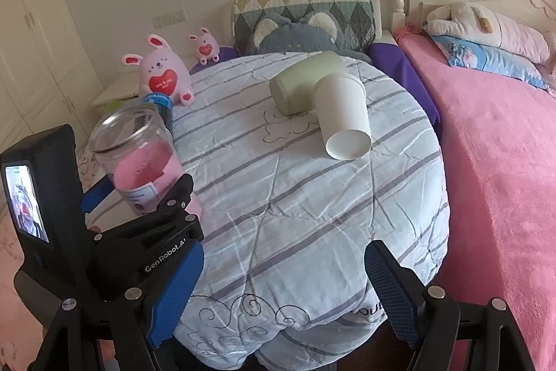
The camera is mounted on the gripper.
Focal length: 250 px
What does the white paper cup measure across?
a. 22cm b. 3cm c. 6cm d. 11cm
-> c
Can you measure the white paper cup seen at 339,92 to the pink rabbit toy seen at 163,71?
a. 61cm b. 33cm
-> b
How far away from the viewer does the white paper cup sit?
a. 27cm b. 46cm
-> a
